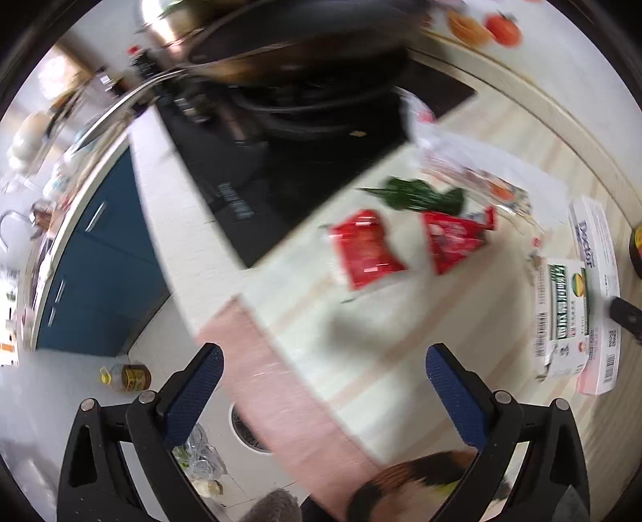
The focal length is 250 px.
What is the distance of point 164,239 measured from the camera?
0.972 ft

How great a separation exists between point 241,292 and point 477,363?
234 mm

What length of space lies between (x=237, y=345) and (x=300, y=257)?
10.6 cm

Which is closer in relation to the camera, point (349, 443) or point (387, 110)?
point (349, 443)

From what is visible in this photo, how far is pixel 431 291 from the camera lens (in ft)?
0.649

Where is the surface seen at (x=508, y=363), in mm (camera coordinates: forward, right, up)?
(163, 166, -82)

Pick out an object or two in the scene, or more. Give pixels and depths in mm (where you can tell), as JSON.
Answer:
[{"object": "black stove", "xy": [280, 168], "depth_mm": 266}, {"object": "green wrapper", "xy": [425, 194], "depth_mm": 207}, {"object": "pale striped counter", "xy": [361, 362], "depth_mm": 197}, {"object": "oil bottle", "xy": [126, 377], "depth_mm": 982}, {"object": "clear plastic bag", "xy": [473, 165]}, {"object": "floor drain", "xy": [244, 429]}]

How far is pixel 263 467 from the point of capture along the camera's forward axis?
2.865 feet

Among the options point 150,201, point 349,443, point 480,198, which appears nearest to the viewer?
point 349,443

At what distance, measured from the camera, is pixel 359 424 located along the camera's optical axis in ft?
0.600

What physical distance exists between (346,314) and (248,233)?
0.134 metres

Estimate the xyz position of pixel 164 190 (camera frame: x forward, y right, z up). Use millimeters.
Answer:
(327, -260, 134)

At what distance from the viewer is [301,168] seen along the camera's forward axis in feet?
0.849

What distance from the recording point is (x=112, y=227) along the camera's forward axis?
67.9 cm

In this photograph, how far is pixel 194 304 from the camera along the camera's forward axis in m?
0.254

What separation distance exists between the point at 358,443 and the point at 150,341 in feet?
5.017

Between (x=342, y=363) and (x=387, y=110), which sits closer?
(x=342, y=363)

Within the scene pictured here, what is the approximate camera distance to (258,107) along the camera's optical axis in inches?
9.37
